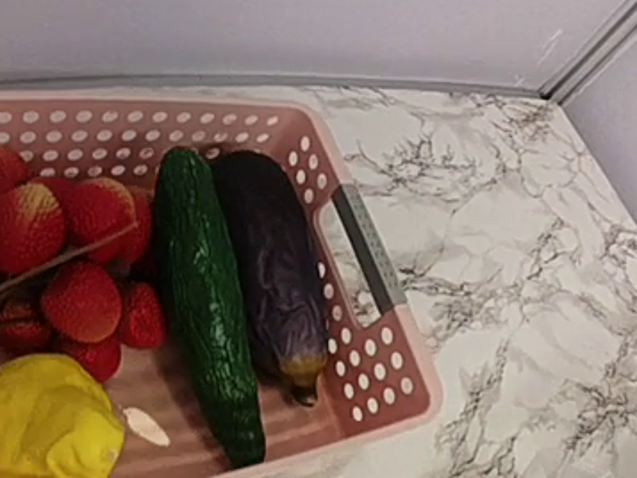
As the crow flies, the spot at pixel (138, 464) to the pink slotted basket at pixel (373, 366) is 139mm.
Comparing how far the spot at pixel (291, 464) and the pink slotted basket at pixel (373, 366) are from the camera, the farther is the pink slotted basket at pixel (373, 366).
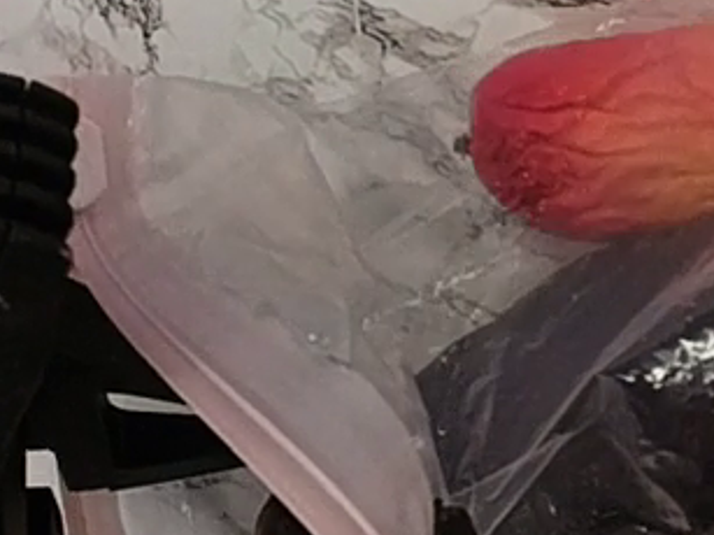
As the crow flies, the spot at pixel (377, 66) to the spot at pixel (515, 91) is 88mm.
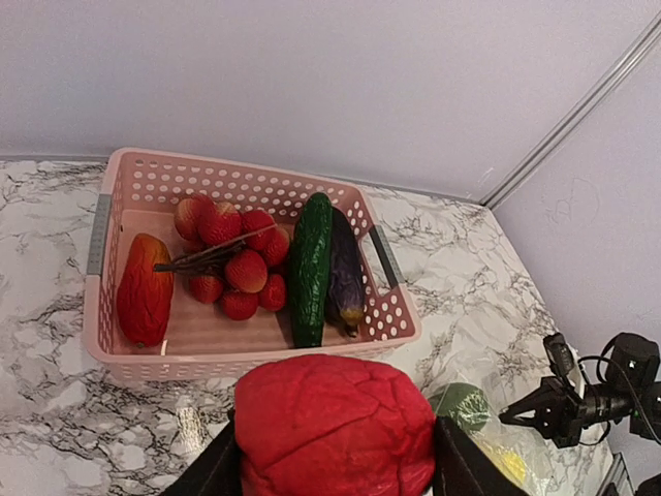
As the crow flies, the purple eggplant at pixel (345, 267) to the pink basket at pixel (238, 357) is 173mm.
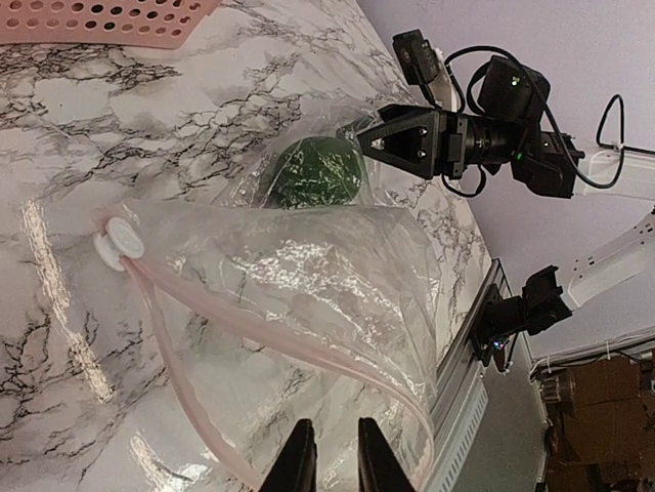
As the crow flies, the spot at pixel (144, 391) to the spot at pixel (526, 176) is 396mm.
